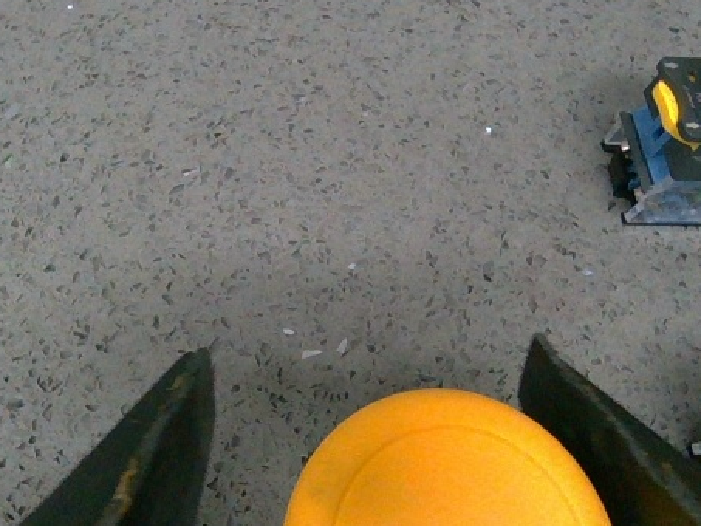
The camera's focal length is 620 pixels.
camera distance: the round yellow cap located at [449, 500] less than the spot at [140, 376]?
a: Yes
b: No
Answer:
a
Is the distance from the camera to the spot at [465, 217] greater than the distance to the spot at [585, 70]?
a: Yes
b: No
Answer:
b
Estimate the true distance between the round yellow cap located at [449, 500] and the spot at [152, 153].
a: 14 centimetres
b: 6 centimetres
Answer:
a
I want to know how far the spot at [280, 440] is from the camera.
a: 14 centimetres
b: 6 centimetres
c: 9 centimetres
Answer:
a
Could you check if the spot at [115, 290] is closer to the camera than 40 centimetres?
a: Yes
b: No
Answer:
a
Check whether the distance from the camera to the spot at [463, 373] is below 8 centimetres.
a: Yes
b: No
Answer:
b
